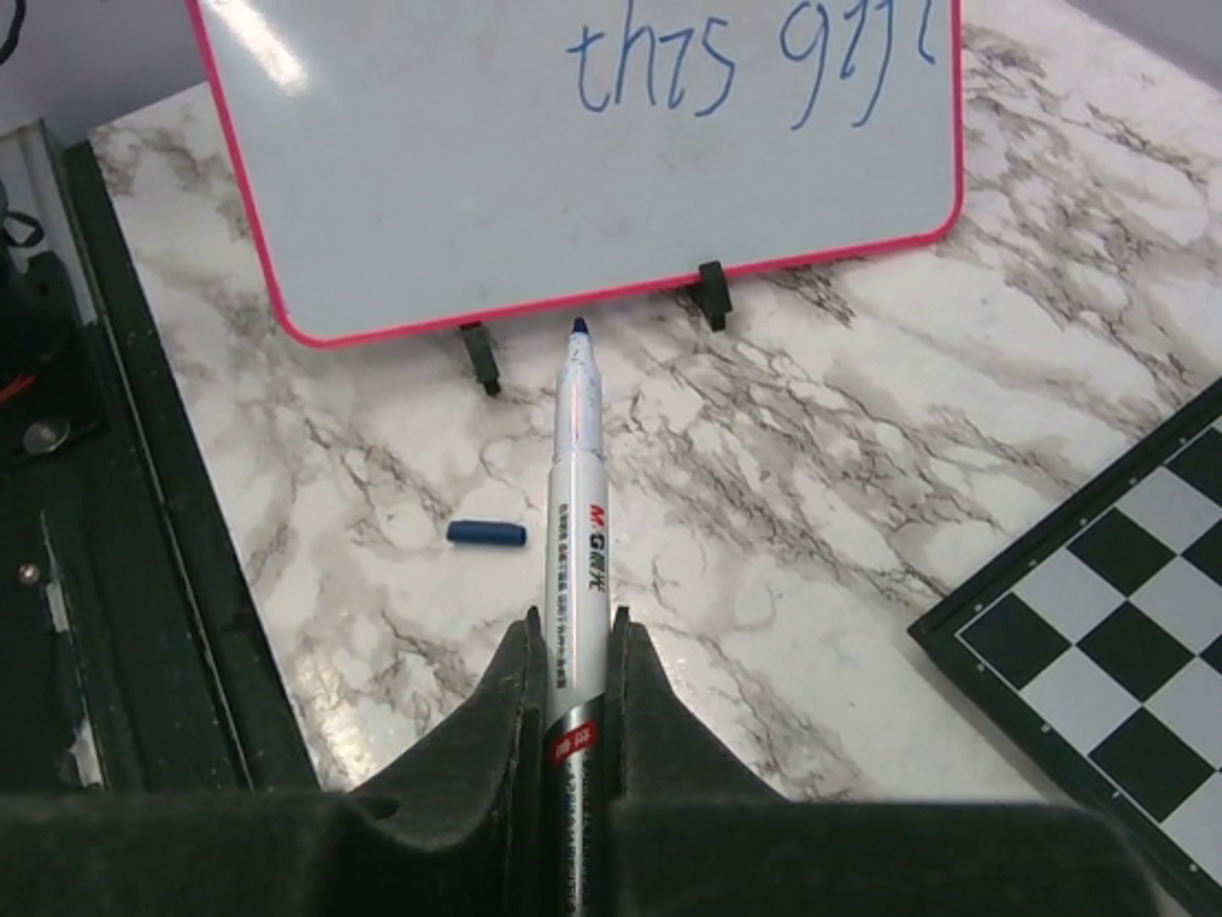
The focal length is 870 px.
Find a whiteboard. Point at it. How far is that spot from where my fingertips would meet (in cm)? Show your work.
Where the fingertips would meet: at (586, 647), depth: about 14.9 cm
Whiteboard: at (451, 163), depth: about 48.2 cm
Forward = object depth - fingertip depth = 48.2 - 14.9 = 33.3 cm
Right of the fingertips: about -8.9 cm
Down from the fingertips: about -22.7 cm
Straight-line distance = sqrt(forward^2 + right^2 + down^2) = sqrt(33.3^2 + (-8.9)^2 + (-22.7)^2) = 41.3 cm
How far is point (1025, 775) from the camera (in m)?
0.38
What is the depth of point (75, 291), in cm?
62.2
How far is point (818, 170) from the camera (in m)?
0.51
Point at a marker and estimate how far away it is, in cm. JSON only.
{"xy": [579, 533], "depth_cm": 13.7}
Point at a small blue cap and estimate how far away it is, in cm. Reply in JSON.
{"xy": [471, 533], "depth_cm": 46.5}
